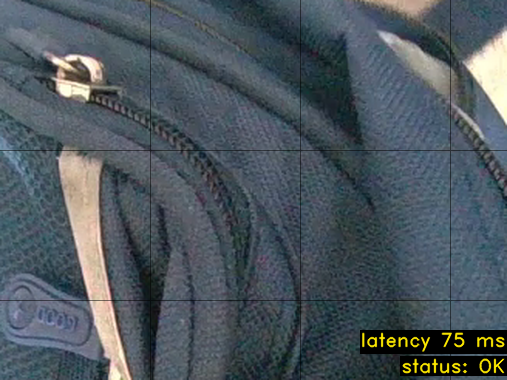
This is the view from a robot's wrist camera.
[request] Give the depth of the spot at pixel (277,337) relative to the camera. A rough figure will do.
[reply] 10 centimetres.
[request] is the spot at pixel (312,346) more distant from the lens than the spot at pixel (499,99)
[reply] No.
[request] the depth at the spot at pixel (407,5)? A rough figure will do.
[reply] 24 centimetres.
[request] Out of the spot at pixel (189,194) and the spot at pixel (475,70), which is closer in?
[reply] The spot at pixel (189,194).
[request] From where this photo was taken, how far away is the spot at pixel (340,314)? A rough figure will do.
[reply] 10 centimetres.
